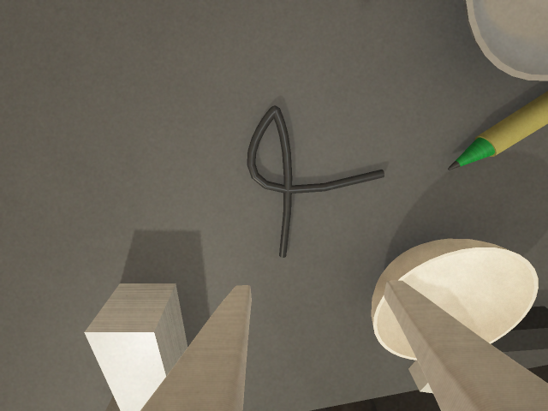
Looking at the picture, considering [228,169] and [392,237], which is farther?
[392,237]

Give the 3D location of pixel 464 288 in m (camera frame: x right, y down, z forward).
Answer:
(0.187, 0.081, 0.240)

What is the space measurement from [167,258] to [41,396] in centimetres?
29.9

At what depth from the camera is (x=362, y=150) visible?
0.187 metres

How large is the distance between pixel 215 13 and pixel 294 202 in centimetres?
13.7

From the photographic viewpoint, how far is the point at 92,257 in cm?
22.3

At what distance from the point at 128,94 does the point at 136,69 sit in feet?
0.056

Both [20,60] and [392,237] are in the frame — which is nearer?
[20,60]

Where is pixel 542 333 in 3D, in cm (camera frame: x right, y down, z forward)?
(27.6, 13.2, 25.2)

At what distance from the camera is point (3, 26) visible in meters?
0.146

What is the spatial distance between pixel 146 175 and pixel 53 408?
38.4 centimetres

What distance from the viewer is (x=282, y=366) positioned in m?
0.305

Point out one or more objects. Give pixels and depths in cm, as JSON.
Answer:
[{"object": "marker", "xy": [507, 132], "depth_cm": 16.8}, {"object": "bowl", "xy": [459, 288], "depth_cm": 24.3}, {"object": "block", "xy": [138, 340], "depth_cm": 19.7}]

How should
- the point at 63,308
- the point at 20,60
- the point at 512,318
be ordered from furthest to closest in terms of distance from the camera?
1. the point at 63,308
2. the point at 512,318
3. the point at 20,60

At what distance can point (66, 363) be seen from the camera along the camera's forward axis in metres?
0.289

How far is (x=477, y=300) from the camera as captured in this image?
23.5 centimetres

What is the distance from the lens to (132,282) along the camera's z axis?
23.8cm

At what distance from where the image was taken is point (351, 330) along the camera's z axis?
0.280m
